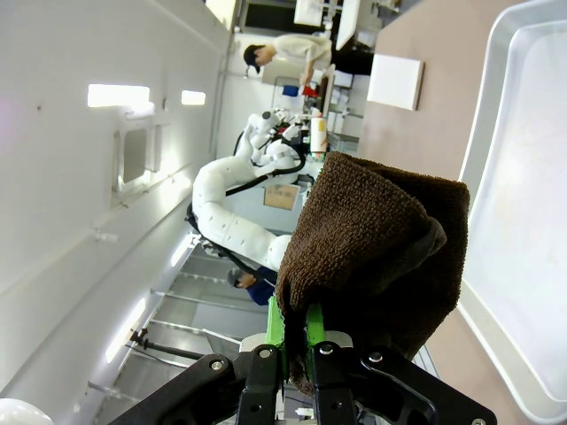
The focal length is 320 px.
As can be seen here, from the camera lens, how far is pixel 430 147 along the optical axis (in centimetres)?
52.8

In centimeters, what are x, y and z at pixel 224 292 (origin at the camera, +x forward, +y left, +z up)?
(450.0, 84.4, -106.7)

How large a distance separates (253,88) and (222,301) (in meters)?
3.55

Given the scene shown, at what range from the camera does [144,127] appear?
118.67 inches

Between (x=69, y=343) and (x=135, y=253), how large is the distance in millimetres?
1360

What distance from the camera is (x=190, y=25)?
3.43 meters

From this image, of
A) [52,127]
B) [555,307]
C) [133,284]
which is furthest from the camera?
[133,284]

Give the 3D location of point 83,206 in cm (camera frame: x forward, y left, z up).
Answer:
(220.5, 156.9, 8.8)

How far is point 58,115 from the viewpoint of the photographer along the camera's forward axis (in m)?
1.70

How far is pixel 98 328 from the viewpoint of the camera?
8.343 ft

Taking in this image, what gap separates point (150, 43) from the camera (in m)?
2.67

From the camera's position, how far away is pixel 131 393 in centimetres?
261.4

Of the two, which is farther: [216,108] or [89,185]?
[216,108]

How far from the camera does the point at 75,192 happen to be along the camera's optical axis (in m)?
2.08

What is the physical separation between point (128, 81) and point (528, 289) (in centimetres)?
305.8

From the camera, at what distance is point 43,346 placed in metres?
1.73

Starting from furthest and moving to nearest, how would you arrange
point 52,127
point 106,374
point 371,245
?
point 106,374, point 52,127, point 371,245

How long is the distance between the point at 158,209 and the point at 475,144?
3.81 metres

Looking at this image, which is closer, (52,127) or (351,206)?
(351,206)

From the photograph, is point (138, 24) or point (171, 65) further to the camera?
point (171, 65)

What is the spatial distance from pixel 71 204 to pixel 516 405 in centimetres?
257.8

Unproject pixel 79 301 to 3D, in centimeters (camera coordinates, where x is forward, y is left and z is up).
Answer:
(217.8, 164.2, -67.1)

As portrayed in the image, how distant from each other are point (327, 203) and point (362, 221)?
0.02 metres
